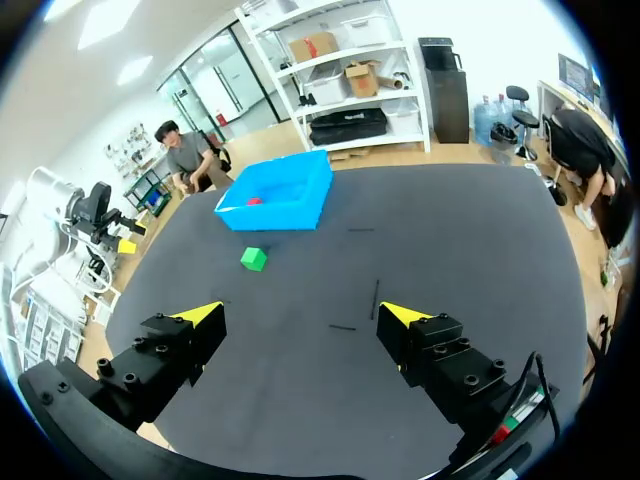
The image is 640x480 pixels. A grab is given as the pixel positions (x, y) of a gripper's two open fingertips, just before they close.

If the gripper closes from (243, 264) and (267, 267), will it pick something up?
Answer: Yes

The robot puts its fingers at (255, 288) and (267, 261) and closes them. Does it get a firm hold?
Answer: No

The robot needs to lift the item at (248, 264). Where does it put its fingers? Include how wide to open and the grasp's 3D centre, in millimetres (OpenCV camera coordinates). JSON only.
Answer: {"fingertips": [[242, 269], [268, 249]], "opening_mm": 63, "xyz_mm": [-99, 49, 385]}

